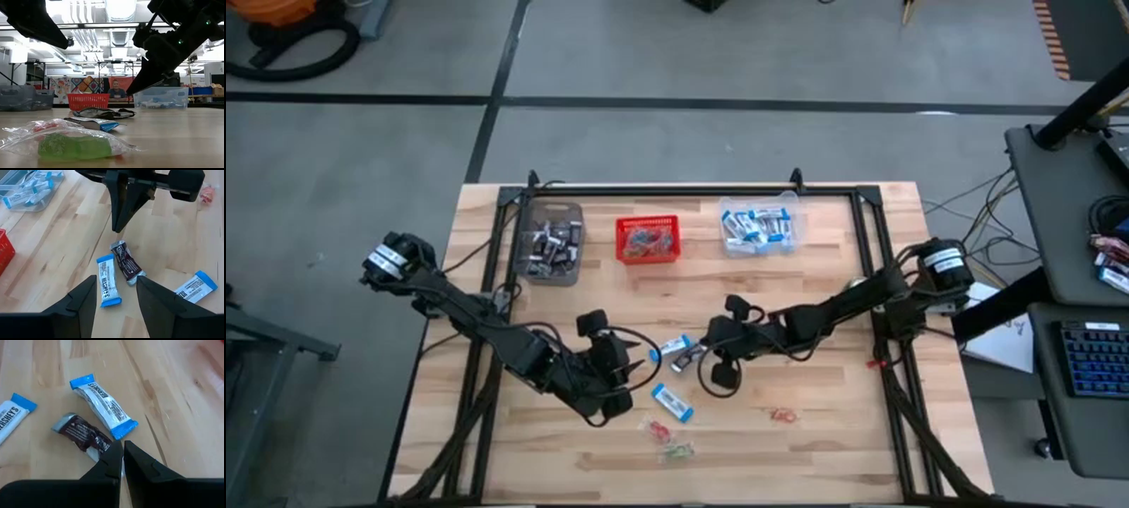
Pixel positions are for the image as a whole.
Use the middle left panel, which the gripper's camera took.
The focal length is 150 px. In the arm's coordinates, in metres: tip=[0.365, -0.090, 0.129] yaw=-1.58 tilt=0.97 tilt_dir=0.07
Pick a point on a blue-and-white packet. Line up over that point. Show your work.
Blue-and-white packet: pixel (108, 280)
Where the gripper would land: (120, 322)
Offset right in the picture ≈ -0.017 m
Offset up in the picture ≈ 0.058 m
Picture right, in the arm's axes = (cos(yaw), sin(yaw)) = (cos(-1.58), sin(-1.58)) = (-0.009, -1.000)
Picture up, in the arm's axes = (-sin(yaw), cos(yaw)) = (1.000, -0.009)
Move = offset right × picture right + offset up × picture up = -0.017 × (-0.009, -1.000) + 0.058 × (1.000, -0.009) = (0.058, 0.016) m
New position = tip + move = (0.365, -0.090) + (0.058, 0.016) = (0.423, -0.074) m
Length of the move = √(0.058² + 0.016²) = 0.060 m
Already lined up (within 0.02 m)? 0.060 ≥ 0.02, so no
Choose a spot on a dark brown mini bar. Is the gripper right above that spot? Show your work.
Dark brown mini bar: pixel (127, 262)
Where the gripper would land: (120, 322)
Offset right in the picture ≈ 0.016 m
Offset up in the picture ≈ 0.090 m
Picture right, in the arm's axes = (cos(yaw), sin(yaw)) = (cos(-1.58), sin(-1.58)) = (-0.009, -1.000)
Picture up, in the arm's axes = (-sin(yaw), cos(yaw)) = (1.000, -0.009)
Move = offset right × picture right + offset up × picture up = 0.016 × (-0.009, -1.000) + 0.090 × (1.000, -0.009) = (0.090, -0.017) m
New position = tip + move = (0.365, -0.090) + (0.090, -0.017) = (0.455, -0.107) m
Length of the move = √(0.090² + (-0.017)²) = 0.092 m
Lined up (within 0.02 m)? 0.092 ≥ 0.02, so no
